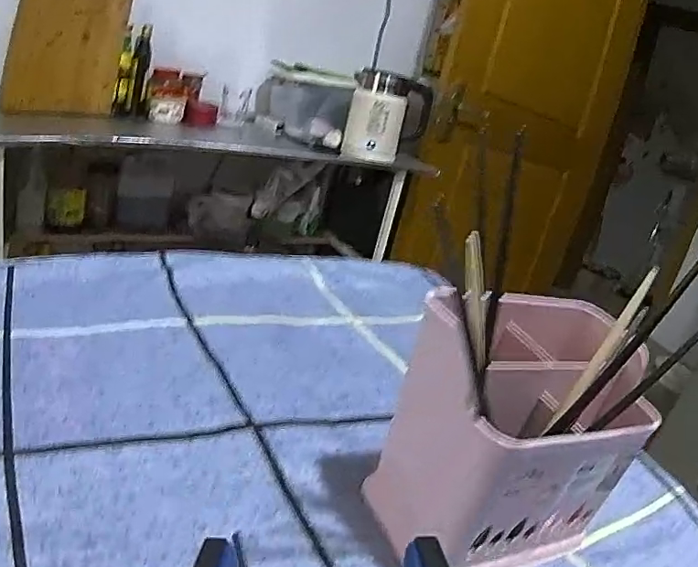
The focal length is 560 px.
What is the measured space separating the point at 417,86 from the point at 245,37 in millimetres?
557

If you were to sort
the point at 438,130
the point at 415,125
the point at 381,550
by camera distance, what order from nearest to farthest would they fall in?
the point at 381,550
the point at 415,125
the point at 438,130

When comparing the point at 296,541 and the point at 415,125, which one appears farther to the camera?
the point at 415,125

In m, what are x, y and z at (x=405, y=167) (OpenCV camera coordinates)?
(0.151, -0.313, 1.486)

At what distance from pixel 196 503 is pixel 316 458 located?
0.090 m

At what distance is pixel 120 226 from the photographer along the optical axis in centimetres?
151.6

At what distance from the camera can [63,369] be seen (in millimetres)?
383

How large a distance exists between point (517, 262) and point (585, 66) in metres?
0.779

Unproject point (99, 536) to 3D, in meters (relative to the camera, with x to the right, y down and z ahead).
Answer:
(-0.134, 0.130, 0.257)

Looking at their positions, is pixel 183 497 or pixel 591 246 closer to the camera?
pixel 183 497

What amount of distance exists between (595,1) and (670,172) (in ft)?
8.241

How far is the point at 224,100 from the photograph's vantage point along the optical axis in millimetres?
1612

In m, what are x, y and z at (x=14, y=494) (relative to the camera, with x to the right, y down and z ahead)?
(-0.191, 0.111, 0.263)

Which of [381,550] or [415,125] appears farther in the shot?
[415,125]

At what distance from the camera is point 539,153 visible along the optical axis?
6.060 feet

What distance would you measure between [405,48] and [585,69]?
0.627m

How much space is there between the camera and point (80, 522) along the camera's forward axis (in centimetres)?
26.1

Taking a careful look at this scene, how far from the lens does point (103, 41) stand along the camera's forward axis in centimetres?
134.0

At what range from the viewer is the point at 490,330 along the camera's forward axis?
26.1 centimetres

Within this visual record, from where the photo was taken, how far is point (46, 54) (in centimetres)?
128.9

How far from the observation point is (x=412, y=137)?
1.489 meters

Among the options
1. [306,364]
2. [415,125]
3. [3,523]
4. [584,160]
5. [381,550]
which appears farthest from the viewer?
[584,160]

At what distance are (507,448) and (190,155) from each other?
1.533m
